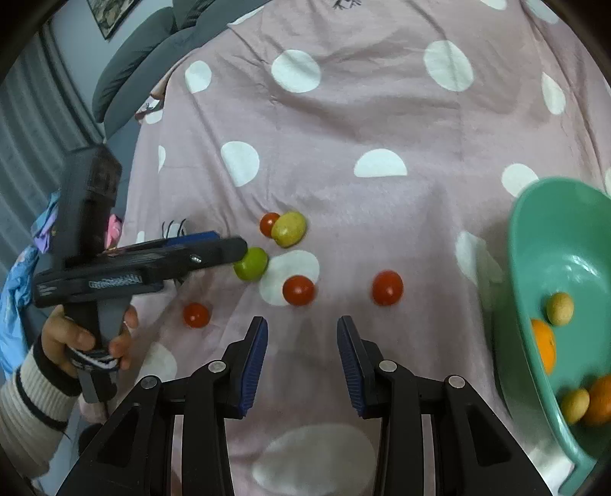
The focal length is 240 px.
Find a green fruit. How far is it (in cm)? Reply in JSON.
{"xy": [251, 264], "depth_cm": 23.7}
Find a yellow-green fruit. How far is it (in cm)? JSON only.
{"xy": [289, 229], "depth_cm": 25.4}
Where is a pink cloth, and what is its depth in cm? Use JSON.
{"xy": [363, 115], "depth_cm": 25.0}
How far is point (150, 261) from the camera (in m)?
0.107
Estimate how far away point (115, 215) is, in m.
0.557
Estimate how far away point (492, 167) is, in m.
0.219
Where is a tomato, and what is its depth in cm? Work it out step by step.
Position in the image: (268, 224)
Opposite edges: (263, 235), (272, 212)
Span in the image = √((272 − 263)² + (235 − 212)²) = 25 px
True span ≈ 3.0 cm
Distance = focal length × true span / span in the image = 240 × 3.0 / 25 = 28.8 cm
